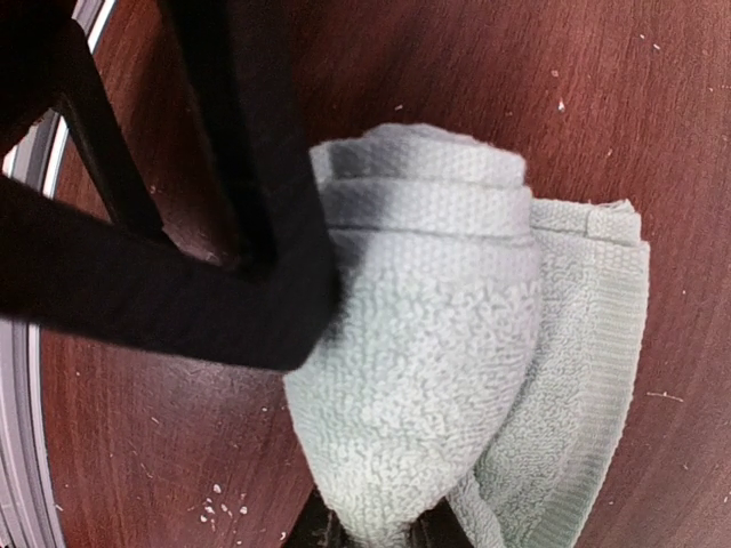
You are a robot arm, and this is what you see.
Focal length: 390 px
Query: Is point column 506, row 377 or is point column 495, row 513 the farther one from the camera?
Result: That would be point column 495, row 513.
Query: In this picture, how far from the camera is point column 221, row 287, in centimetres?
Result: Its depth is about 3.7 cm.
Query: Depth to point column 232, row 461, please. Answer in centimetres.
Result: About 12.1 cm.
Query: Need depth of point column 690, row 381 from the camera. Answer in centimetres.
Result: 9.5 cm, roughly.
Query: Estimate the true distance between point column 685, row 275 and point column 506, row 377. Answer in centimetres.
Result: 8.1 cm or so.
Query: For point column 271, row 129 and point column 685, row 275, which is farther from the camera?
Result: Point column 685, row 275, I'd say.
